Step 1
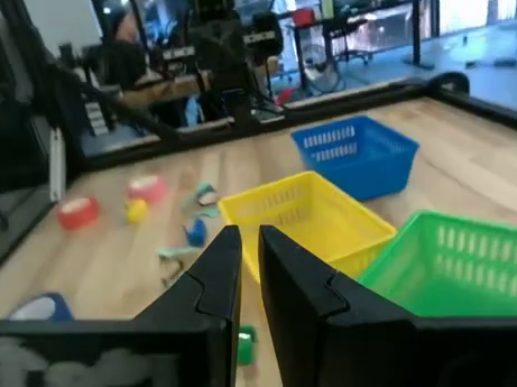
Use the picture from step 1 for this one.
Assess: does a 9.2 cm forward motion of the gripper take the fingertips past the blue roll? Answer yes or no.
no
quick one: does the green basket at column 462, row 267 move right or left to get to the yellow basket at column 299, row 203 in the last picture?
left
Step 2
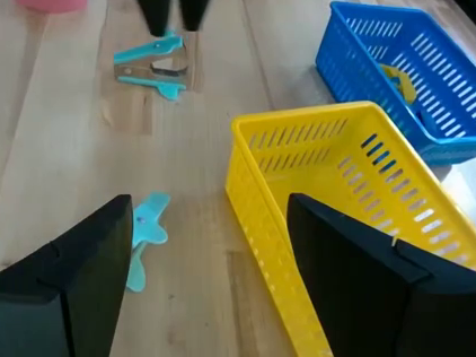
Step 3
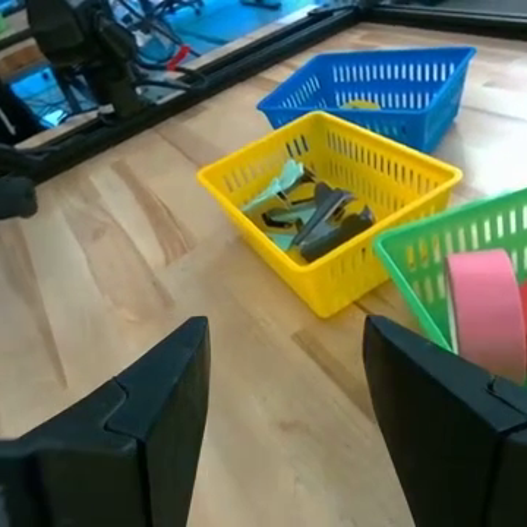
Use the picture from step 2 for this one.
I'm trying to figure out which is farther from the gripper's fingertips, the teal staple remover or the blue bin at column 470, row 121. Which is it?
blue bin
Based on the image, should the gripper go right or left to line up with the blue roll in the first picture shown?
left
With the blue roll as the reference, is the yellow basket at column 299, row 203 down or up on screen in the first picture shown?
up
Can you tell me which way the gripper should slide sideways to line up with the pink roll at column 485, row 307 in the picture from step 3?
right
